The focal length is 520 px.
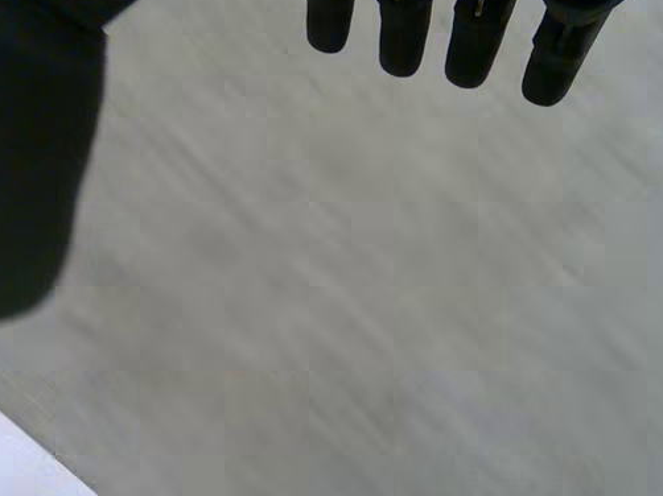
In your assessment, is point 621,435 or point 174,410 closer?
point 174,410

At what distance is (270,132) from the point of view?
0.530 m

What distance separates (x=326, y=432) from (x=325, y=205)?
241 millimetres

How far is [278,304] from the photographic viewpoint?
0.535 m

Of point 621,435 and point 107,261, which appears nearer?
point 107,261

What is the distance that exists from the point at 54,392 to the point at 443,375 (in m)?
0.402

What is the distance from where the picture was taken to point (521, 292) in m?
0.600

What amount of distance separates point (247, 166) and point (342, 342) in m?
0.208

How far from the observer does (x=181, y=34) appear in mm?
507

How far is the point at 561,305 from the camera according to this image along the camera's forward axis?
0.613 metres

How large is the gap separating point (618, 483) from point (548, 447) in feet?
0.362

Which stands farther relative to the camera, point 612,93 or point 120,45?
point 612,93

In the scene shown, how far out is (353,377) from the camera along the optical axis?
55.5 centimetres

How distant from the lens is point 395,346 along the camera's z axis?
0.566 metres

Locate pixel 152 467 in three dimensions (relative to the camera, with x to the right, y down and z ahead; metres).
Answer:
(-0.180, 0.222, 0.508)

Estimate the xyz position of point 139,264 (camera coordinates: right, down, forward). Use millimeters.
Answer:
(-189, 16, 501)

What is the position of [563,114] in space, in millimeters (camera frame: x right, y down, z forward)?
(264, -153, 608)

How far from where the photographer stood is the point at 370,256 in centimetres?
55.7

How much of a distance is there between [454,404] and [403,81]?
14.11 inches

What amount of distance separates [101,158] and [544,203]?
479 millimetres

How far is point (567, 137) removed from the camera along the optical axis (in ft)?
2.001
